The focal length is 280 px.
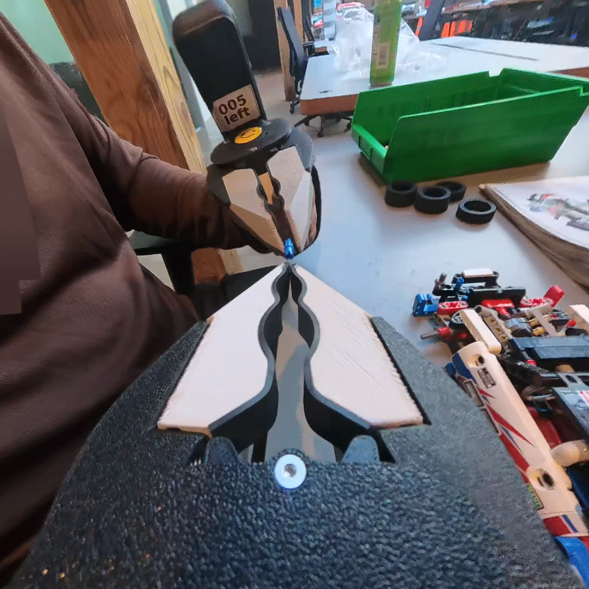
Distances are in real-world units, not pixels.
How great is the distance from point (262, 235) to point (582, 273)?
12.01 inches

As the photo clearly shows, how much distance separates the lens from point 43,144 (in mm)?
226

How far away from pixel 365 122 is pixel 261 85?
565.7 cm

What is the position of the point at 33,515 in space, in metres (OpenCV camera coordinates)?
(-0.169, 0.143, 0.177)

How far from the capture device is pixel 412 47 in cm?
72.9

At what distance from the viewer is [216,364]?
0.078 m

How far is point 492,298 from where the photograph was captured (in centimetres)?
23.2

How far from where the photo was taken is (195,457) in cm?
5.8

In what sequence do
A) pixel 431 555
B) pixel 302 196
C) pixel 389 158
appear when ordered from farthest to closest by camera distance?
pixel 389 158 > pixel 302 196 > pixel 431 555

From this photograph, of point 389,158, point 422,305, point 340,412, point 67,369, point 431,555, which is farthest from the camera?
point 389,158

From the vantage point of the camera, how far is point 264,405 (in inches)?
2.72

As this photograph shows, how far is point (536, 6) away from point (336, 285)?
3661 mm

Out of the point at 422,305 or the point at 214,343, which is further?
the point at 422,305

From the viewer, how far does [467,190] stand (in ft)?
1.378

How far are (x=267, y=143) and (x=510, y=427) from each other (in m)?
0.249

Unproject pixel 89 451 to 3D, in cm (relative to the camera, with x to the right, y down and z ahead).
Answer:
(-4.3, 3.3, 5.8)

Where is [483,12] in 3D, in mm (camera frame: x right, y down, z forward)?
(2104, -3160, 3093)

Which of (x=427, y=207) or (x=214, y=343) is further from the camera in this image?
(x=427, y=207)

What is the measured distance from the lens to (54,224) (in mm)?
215

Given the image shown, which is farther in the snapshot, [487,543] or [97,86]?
[97,86]

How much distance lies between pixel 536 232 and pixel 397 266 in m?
0.158

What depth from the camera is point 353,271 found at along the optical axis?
319mm

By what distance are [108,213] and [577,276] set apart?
1.548 ft
